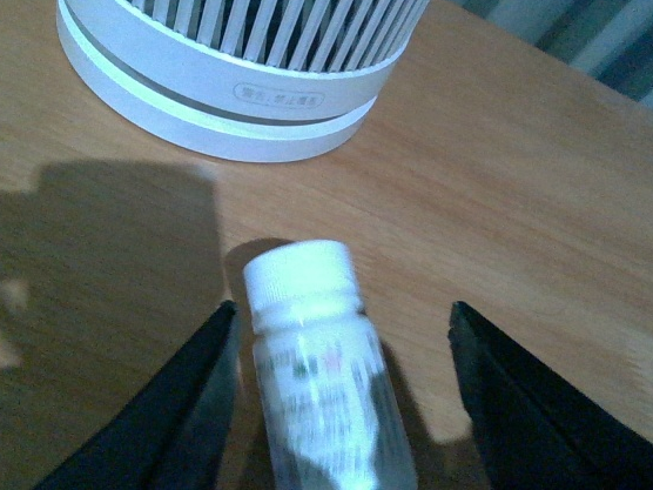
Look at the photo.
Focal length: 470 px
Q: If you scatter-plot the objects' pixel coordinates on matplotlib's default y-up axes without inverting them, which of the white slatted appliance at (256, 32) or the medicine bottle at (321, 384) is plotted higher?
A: the medicine bottle
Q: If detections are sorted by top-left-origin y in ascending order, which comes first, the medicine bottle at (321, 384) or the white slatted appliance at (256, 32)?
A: the white slatted appliance
